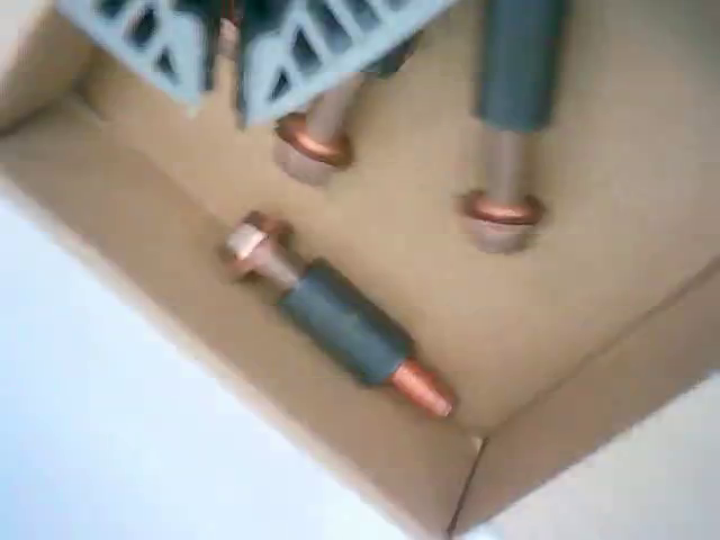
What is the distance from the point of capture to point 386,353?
16.3 cm

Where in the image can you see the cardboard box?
(225, 371)

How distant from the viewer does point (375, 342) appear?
163 millimetres

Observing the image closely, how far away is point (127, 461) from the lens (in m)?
0.224
